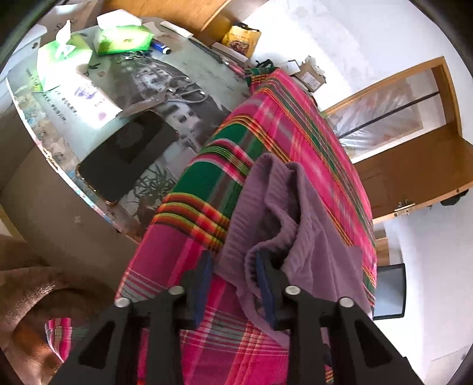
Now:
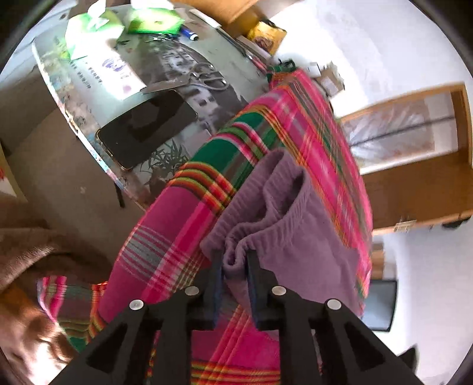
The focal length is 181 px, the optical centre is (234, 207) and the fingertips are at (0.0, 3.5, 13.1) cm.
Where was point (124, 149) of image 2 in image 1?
[106, 182]
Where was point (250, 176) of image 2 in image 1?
[244, 192]
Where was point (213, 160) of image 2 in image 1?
[197, 187]
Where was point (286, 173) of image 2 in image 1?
[280, 179]
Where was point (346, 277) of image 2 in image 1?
[353, 276]
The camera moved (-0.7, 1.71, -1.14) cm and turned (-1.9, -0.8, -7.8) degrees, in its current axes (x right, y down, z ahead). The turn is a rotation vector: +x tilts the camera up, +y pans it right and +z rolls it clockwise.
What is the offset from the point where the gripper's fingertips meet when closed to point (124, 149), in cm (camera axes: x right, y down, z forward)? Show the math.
Match in image 1: (106, 182)
Lens distortion: too large to triangulate
Depth ≈ 19.6 cm
Right of the camera ≈ -14.5 cm
Down from the camera ≈ -7.6 cm
Offset = (right, down, depth) - fingertips = (-14.5, -7.6, 19.6) - (0.0, 3.5, 13.1) = (-14.5, -11.1, 6.5) cm
Would the fingertips close on that exact spot? no
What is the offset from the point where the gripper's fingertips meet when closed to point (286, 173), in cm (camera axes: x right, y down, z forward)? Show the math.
Match in image 1: (280, 179)
Lens distortion: too large to triangulate
Depth ≈ 17.1 cm
Right of the camera ≈ 5.1 cm
Down from the camera ≈ -3.4 cm
Offset = (right, down, depth) - fingertips = (5.1, -3.4, 17.1) - (0.0, 3.5, 13.1) = (5.1, -6.9, 4.0) cm
Would the fingertips close on that exact spot? no
